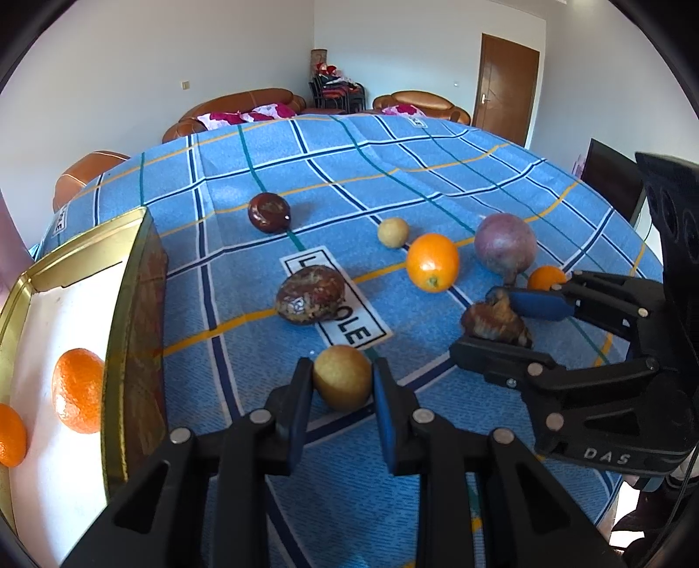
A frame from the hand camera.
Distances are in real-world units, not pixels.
point (x=225, y=95) ↔ point (x=372, y=305) distance - 323.6 centimetres.
relative depth point (x=225, y=95) wrt point (x=199, y=150) - 180.6 centimetres.
measured depth of point (x=405, y=209) - 25.3 centimetres.
measured depth of point (x=372, y=305) - 16.4 centimetres.
depth at point (x=498, y=369) - 10.1 centimetres.
point (x=388, y=378) camera range - 10.0 centimetres.
point (x=231, y=357) depth (from camera) - 13.7 centimetres.
